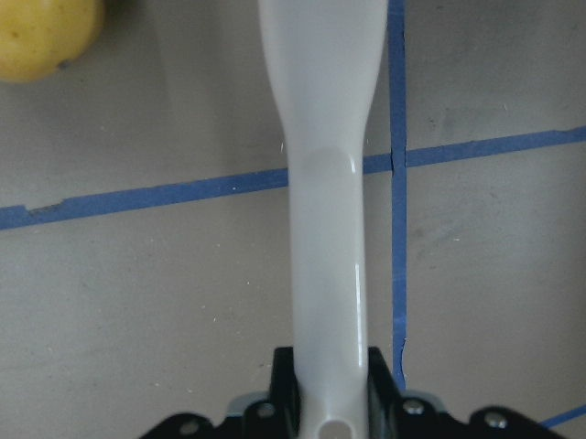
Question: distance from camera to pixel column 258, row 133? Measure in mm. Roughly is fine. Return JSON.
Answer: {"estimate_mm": 213}

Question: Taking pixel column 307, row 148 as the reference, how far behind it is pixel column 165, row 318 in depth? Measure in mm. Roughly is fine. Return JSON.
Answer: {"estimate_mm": 92}

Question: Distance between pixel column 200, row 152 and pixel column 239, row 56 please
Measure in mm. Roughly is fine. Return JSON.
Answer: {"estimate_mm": 49}

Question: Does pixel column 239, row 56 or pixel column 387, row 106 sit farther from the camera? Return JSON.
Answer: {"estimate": "pixel column 387, row 106"}

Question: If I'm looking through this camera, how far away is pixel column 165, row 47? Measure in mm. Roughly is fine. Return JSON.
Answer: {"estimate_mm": 190}

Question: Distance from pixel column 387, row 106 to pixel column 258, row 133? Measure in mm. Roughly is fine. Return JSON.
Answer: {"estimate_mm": 73}

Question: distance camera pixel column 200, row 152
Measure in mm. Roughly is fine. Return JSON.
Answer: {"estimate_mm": 207}

